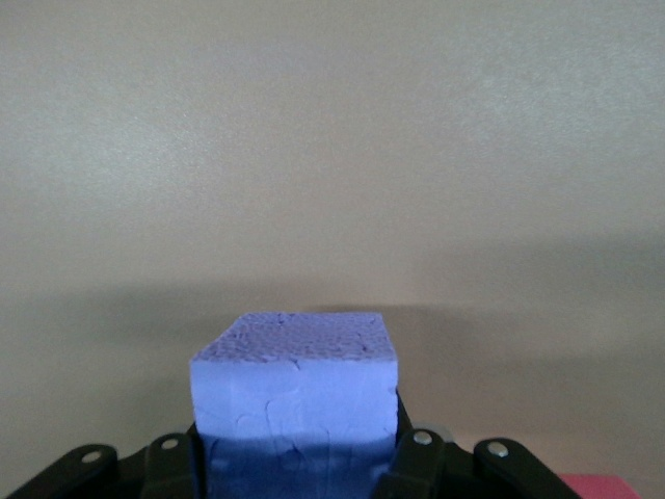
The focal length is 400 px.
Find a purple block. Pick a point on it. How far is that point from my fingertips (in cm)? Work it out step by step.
Where the fingertips would meet: at (308, 397), depth ≈ 16.4 cm
Purple block: at (294, 390), depth ≈ 11.4 cm
Ahead = object depth − fingertip depth = 11.4 − 16.4 = -5.0 cm
Right of the fingertips ≈ -0.1 cm
Down from the fingertips ≈ -2.0 cm
Straight-line distance = √(ahead² + right² + down²) = √((-5.0)² + (-0.1)² + (-2.0)²) = 5.4 cm
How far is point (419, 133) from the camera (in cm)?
19.8
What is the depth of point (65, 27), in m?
0.210
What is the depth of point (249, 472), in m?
0.119
